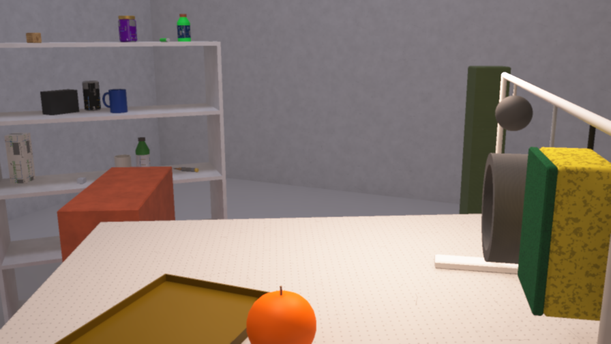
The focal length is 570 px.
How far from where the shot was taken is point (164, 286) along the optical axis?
0.784 meters

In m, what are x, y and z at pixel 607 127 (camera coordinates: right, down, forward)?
(0.173, -0.025, 0.326)

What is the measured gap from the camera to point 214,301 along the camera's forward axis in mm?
739

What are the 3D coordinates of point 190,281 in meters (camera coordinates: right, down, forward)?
(-0.159, 0.151, 0.785)

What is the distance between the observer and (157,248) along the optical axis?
0.935 meters

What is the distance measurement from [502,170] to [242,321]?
1.216 feet

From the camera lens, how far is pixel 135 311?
712 mm

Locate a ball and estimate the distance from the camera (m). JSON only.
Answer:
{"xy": [513, 113], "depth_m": 0.667}

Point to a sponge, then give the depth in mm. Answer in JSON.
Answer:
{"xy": [565, 232], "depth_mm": 328}

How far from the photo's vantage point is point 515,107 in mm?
667

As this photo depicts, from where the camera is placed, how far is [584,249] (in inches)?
12.92

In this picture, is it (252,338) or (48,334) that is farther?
(48,334)

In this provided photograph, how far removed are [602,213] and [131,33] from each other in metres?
2.270

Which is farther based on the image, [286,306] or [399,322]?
[399,322]

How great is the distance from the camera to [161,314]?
2.307 ft

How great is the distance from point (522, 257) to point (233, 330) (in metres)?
0.384

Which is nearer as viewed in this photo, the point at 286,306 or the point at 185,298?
the point at 286,306

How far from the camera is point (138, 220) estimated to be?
5.674ft

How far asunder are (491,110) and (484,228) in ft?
5.050
